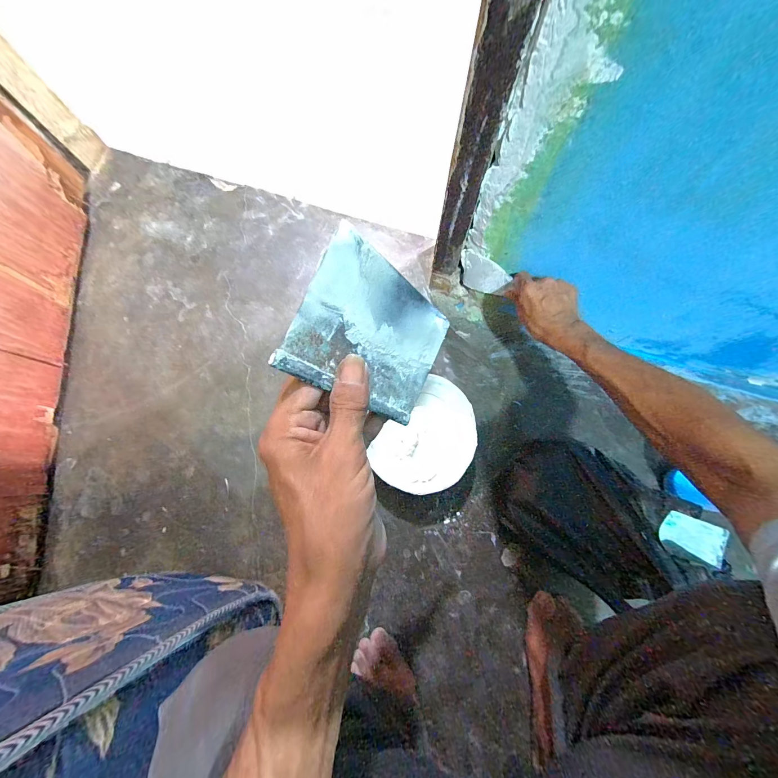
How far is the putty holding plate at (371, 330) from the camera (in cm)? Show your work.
Opposite edges: (349, 223), (276, 369)
Real span: about 10.8 cm
Span in pixels = sqrt((349 - 276)^2 + (369 - 223)^2) = 163 px
Focal length: about 330 px
Depth = focal length * real span / span in pixels = 330 * 10.8 / 163 = 21.9 cm
